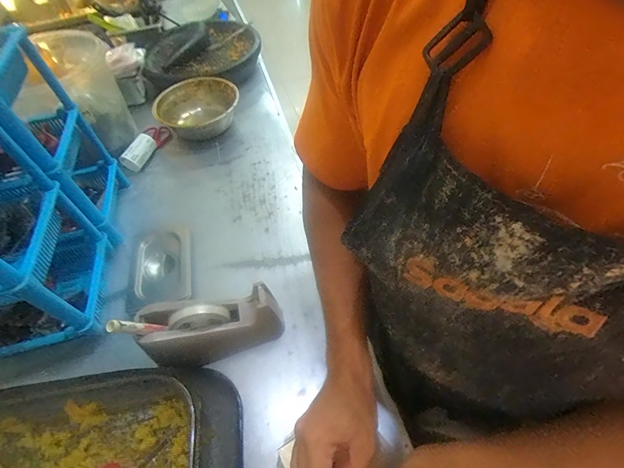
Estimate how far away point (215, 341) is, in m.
0.476
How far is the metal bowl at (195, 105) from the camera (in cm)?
90.8
